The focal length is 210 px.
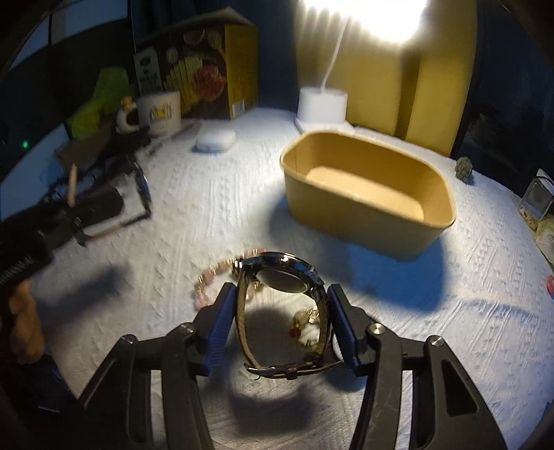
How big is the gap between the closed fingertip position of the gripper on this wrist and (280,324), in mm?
31

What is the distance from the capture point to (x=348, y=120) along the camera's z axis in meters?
0.39

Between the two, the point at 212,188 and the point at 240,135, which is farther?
the point at 240,135

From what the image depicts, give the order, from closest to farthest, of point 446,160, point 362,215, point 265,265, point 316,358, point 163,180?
point 316,358, point 265,265, point 362,215, point 163,180, point 446,160

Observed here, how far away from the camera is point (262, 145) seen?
308 millimetres

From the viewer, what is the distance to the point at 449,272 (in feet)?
0.52

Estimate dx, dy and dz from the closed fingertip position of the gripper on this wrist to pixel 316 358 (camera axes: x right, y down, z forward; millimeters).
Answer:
(16, 25, -41)

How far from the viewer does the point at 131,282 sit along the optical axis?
0.15 meters

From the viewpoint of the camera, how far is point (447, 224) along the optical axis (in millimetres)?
125

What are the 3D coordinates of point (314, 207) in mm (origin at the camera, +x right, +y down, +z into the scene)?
(28, -20, 173)

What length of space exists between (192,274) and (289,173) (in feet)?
0.38

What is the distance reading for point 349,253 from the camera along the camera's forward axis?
179 millimetres

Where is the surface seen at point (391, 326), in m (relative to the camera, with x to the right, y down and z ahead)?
(0.084, 0.072, 0.133)

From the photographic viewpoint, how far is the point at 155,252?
177 mm

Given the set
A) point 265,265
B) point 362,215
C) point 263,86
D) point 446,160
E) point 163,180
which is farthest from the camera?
point 263,86

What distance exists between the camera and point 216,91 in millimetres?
340

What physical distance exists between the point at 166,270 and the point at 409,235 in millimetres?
204

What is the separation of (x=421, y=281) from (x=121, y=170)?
0.41 metres

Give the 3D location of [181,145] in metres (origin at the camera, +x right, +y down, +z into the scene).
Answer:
(-0.173, -0.151, 0.320)

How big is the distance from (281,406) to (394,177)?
0.25m

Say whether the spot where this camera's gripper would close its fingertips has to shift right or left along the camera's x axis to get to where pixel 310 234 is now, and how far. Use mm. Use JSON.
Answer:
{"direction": "right", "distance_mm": 26}

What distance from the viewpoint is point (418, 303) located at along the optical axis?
14.3 cm

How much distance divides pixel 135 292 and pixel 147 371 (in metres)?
0.11

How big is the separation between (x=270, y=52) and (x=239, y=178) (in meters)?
0.36

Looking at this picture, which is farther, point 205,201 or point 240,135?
point 240,135

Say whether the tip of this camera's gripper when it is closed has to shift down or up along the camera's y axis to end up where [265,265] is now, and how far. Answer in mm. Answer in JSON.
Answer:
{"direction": "up", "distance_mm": 18}

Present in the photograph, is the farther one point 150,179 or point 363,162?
point 150,179
